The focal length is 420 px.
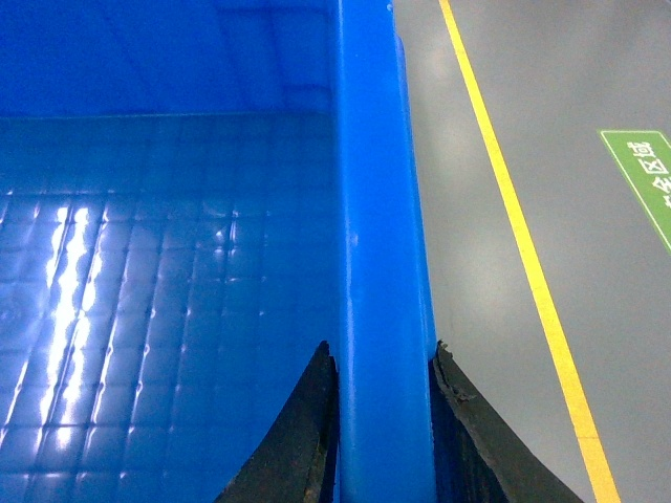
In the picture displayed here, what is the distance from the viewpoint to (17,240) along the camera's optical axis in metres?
0.261

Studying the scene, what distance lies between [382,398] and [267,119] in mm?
249

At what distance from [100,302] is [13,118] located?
0.160 metres

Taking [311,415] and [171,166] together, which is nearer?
[311,415]

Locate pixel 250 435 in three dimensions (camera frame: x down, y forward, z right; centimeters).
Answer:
(8.9, 21.2, -4.7)

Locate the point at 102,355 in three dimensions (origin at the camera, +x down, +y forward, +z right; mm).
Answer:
(54, 234, -135)

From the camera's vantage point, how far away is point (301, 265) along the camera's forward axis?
0.245 metres

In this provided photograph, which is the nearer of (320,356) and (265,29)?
(320,356)

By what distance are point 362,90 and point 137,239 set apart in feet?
0.700

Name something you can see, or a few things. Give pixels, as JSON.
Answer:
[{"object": "green floor sign", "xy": [645, 178]}]

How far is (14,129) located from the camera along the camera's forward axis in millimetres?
292

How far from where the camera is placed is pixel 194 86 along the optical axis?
266 millimetres

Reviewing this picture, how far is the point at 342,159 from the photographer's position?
0.093m

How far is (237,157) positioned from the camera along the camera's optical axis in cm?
27.9

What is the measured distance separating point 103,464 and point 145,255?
117 millimetres

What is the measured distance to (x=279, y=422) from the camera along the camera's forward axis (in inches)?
2.80

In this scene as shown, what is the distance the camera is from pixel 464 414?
7.1cm

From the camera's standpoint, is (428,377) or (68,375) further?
(68,375)
